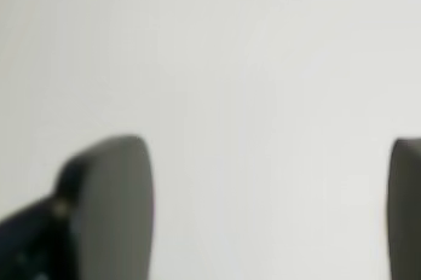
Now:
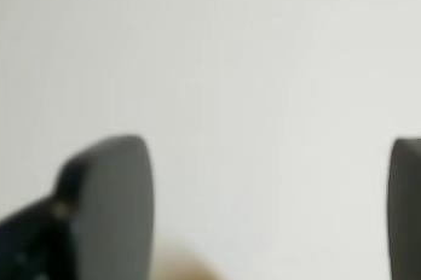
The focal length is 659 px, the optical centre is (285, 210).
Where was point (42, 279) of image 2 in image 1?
on the gripper
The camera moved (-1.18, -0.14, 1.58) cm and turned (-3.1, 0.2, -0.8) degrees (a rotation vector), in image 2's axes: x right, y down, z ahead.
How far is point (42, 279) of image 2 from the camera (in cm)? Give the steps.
Match in image 1: it moves with the camera, so can't triangulate
Depth ≈ 8.5 cm
